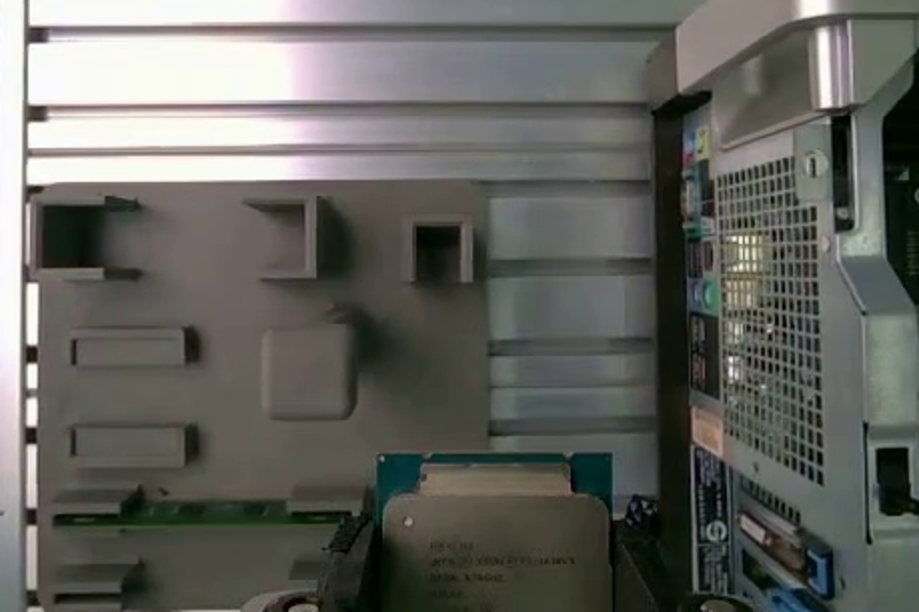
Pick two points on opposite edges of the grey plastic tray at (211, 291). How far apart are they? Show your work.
Physical span ≈ 21.9 cm
Edges: (39, 399), (489, 394)
Apparent span = sqrt((489 - 39)^2 + (399 - 394)^2) = 450 px
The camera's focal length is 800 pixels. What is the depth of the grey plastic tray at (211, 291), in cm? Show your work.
Depth = focal length * physical span / apparent span = 800 * 21.9 / 450 = 38.9 cm
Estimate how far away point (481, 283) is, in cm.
39.3
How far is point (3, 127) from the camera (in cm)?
39.3
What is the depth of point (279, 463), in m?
0.386
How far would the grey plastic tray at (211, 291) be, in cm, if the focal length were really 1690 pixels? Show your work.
Depth = focal length * physical span / apparent span = 1690 * 21.9 / 450 = 82.2 cm
